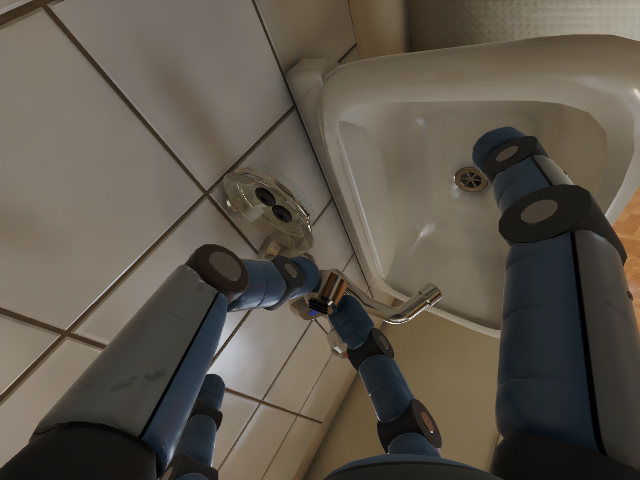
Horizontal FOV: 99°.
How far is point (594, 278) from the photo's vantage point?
0.184ft

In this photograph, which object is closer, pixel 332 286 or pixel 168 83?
pixel 332 286

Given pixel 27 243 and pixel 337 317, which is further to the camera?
pixel 27 243

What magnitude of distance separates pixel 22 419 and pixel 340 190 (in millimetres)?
389

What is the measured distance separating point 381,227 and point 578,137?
28.3cm

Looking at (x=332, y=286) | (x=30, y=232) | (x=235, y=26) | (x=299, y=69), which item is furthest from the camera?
(x=299, y=69)

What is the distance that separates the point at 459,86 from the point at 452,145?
0.231m

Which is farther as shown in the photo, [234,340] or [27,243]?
[234,340]

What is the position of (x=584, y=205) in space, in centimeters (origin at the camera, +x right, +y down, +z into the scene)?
(6.4, -0.8, 6.6)

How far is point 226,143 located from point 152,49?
9.0 centimetres

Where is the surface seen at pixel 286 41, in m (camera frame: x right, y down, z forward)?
(-0.037, -0.218, 0.301)

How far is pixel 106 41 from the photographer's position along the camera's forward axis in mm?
187

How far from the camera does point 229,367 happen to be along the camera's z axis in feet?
1.202

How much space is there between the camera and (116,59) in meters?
0.194

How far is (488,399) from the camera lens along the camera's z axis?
0.665 m

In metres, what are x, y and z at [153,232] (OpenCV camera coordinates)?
(-0.149, -0.007, 0.245)

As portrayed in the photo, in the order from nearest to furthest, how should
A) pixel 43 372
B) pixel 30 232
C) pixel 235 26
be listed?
pixel 30 232, pixel 43 372, pixel 235 26

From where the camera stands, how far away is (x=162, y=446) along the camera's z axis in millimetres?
50

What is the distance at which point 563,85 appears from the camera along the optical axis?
17.8cm

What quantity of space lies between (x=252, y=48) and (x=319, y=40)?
0.109 meters

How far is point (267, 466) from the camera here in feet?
1.704

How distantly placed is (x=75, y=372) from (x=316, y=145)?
1.112 feet

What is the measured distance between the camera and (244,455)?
0.449m
